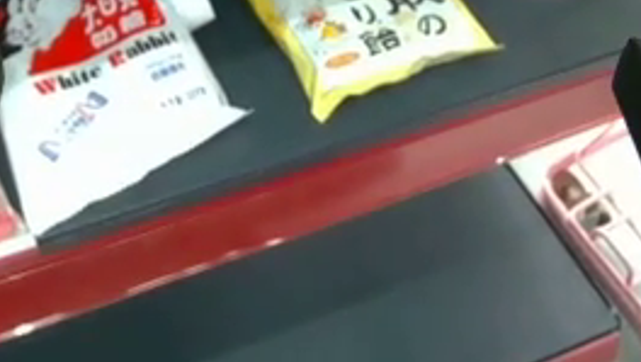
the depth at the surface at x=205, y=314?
I'd estimate 31.8 in.
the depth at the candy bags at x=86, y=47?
I'd estimate 17.5 in.
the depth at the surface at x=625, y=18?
I'd estimate 21.7 in.
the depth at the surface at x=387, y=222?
I'd estimate 34.8 in.
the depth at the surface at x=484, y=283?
I'd estimate 33.8 in.
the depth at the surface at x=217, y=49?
I'd estimate 19.6 in.
